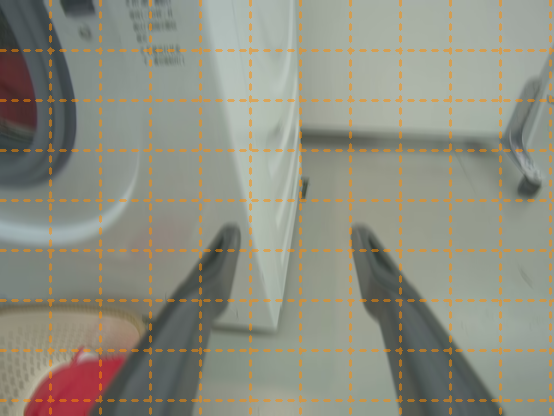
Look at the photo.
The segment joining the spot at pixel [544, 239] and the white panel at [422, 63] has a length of 46.0 cm.
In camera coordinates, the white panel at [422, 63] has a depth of 64.6 cm.
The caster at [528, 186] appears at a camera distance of 64.0 cm.
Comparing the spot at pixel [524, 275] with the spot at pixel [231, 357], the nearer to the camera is the spot at pixel [231, 357].
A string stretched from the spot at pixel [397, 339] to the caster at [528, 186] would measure 80.3 cm.
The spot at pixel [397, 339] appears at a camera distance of 6.7 cm.
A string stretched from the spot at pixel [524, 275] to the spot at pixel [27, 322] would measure 80.6 cm.
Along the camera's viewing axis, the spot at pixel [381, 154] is 83.4 cm out.
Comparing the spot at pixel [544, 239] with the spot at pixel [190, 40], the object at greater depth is the spot at pixel [544, 239].
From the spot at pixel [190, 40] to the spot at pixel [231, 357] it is 42.5 cm.
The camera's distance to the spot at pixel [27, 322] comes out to 38.4 cm.
